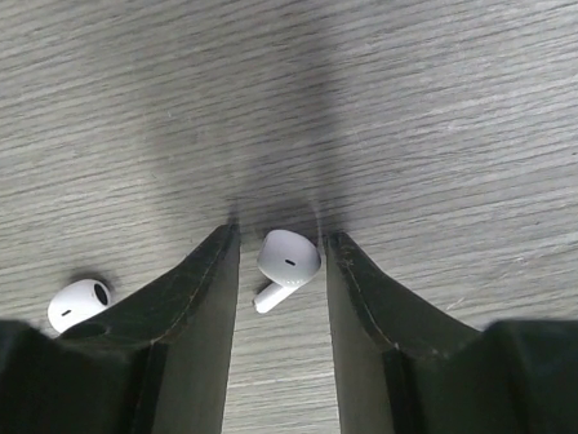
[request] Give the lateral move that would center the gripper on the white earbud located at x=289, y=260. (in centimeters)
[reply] 0.3 cm to the right
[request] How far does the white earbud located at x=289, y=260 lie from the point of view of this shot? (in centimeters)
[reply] approx. 14.3 cm
